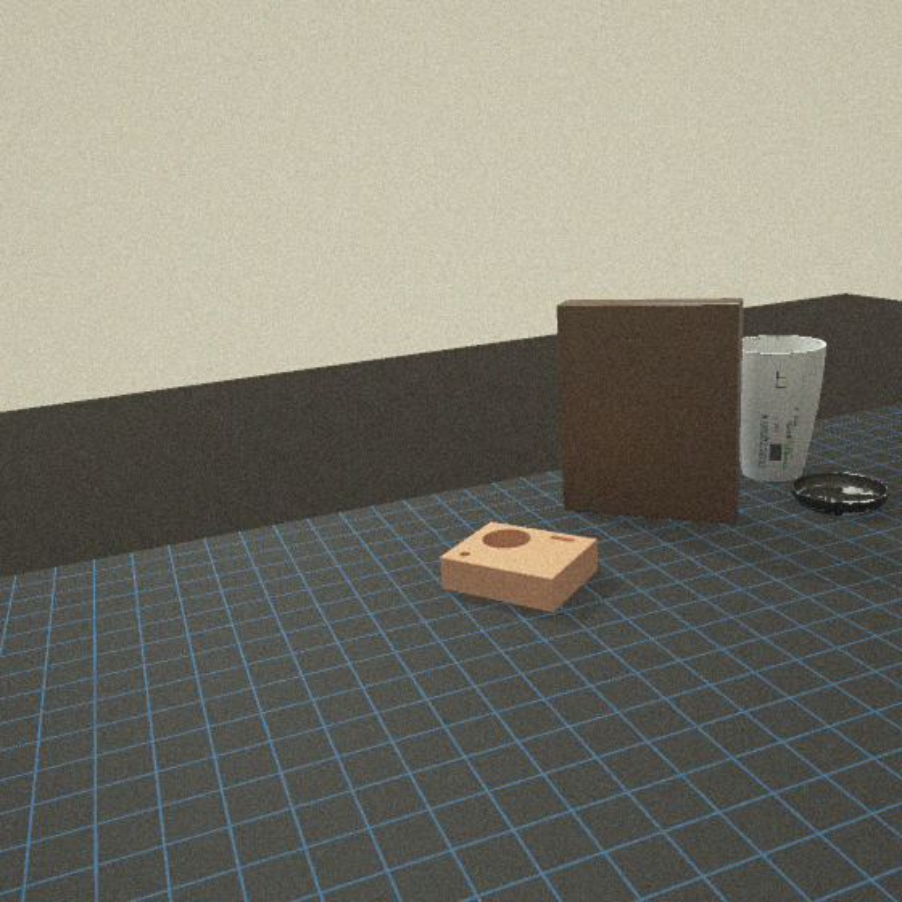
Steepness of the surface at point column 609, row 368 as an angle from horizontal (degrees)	90°
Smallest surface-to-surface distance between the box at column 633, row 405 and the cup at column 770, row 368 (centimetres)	6 cm
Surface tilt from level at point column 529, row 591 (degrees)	90°
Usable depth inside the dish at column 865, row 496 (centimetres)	1 cm
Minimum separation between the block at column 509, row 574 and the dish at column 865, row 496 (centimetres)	18 cm
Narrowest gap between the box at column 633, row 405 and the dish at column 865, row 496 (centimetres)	4 cm
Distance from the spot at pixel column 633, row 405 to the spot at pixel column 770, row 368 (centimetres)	12 cm
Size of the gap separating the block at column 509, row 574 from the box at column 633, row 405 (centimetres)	9 cm
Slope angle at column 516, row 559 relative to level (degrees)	0°
